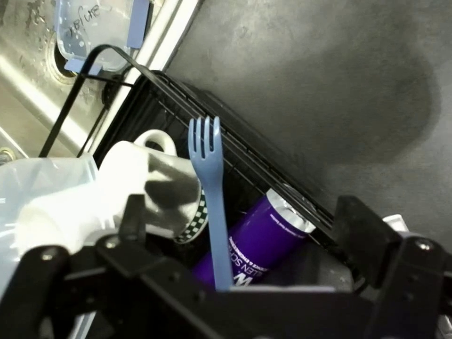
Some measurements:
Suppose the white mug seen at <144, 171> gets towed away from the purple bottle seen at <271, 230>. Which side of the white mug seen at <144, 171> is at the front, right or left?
Left
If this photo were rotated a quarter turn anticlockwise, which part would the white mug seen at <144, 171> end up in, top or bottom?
Bottom
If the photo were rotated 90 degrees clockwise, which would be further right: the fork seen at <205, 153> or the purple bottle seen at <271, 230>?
The fork
